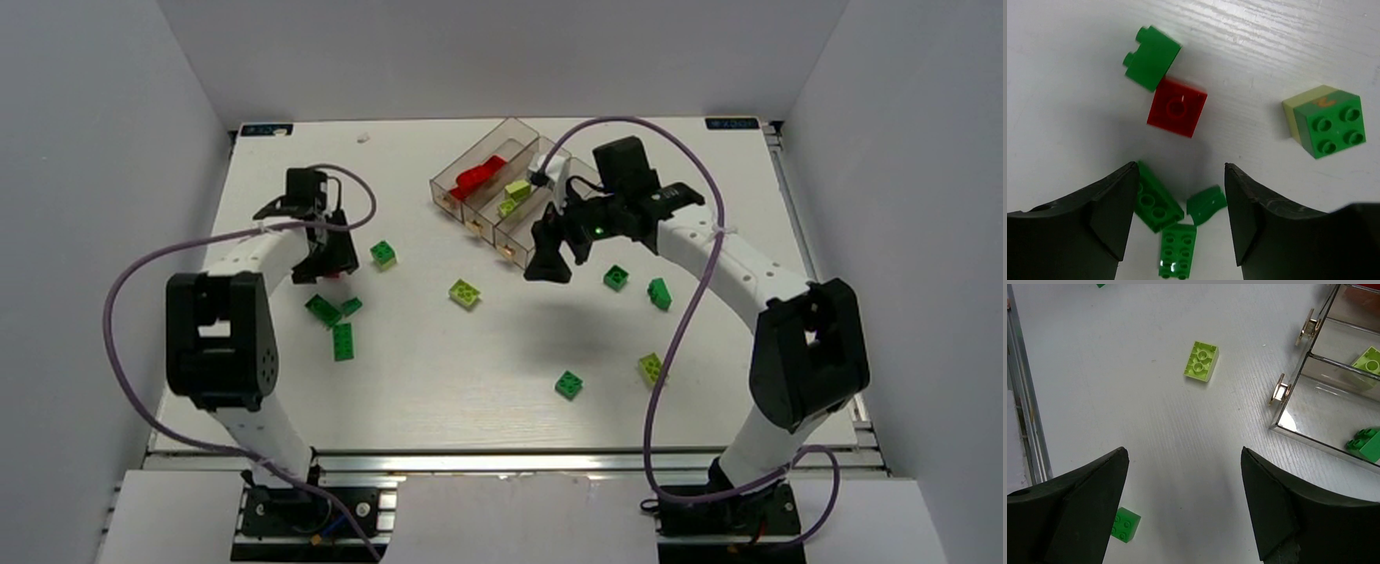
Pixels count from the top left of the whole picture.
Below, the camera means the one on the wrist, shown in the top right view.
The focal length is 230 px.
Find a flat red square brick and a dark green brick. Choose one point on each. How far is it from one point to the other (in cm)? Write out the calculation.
Flat red square brick: at (1178, 107), depth ≈ 14.9 cm
Dark green brick: at (1151, 58), depth ≈ 12.8 cm
Gap in the image plane ≈ 2.8 cm
Depth gap = 14.9 - 12.8 = 2.1 cm
Total distance = √(gap in the image plane² + depth gap²) = √(2.8² + 2.1²) = 3.5 cm
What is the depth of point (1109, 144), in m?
0.182
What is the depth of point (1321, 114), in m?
0.133
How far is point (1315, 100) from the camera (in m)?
0.145
